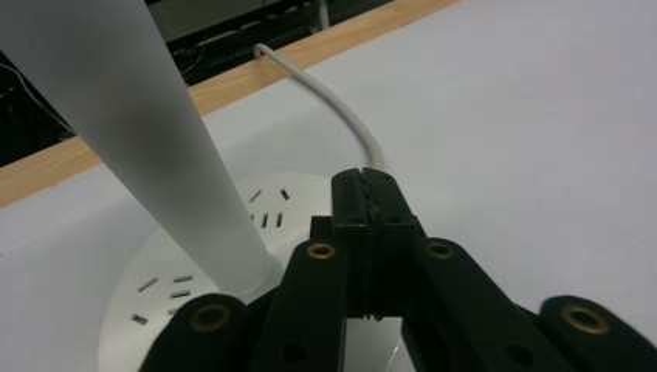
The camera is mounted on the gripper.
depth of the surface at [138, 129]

0.065m

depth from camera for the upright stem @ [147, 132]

0.066m

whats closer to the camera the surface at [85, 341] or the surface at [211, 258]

the surface at [211, 258]

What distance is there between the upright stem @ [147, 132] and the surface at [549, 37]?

0.307m

